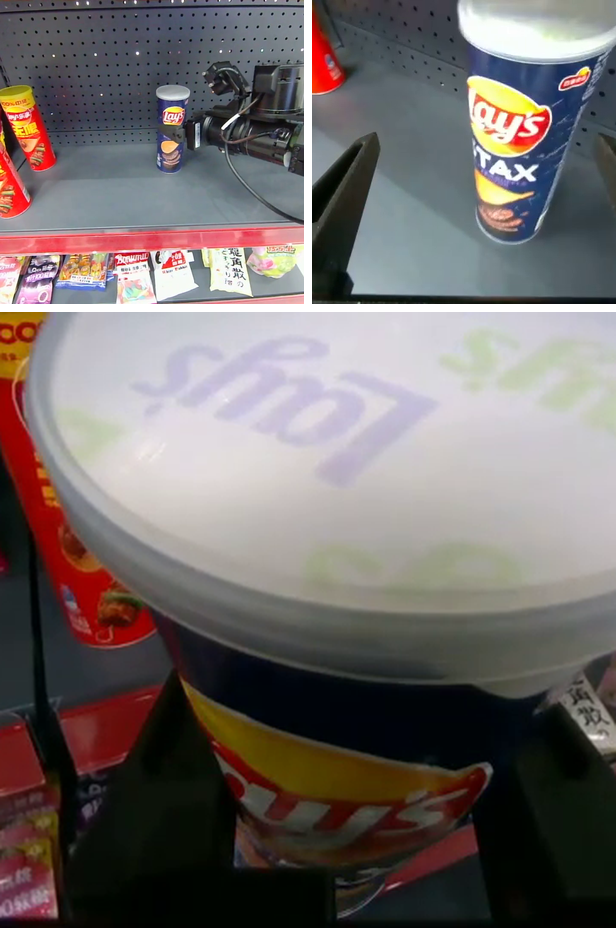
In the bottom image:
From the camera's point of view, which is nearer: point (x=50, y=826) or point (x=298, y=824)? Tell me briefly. Of the two, point (x=50, y=826) and point (x=298, y=824), the one nearest the camera is point (x=298, y=824).
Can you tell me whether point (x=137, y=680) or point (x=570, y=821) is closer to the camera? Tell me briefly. Between point (x=137, y=680) and point (x=570, y=821), the lens is nearest to point (x=570, y=821).
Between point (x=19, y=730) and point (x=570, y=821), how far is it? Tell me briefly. The distance of point (x=570, y=821) from point (x=19, y=730) is about 30.5 centimetres.
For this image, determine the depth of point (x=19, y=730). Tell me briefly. In camera coordinates, point (x=19, y=730) has a depth of 30.4 centimetres.
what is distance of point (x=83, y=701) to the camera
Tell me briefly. From the lens, point (x=83, y=701) is about 31.9 centimetres away.
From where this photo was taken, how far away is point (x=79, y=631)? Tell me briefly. Seen from the camera, point (x=79, y=631) lies at a depth of 34.9 centimetres.
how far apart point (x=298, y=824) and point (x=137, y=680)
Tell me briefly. Point (x=298, y=824) and point (x=137, y=680) sit about 27.3 centimetres from each other.
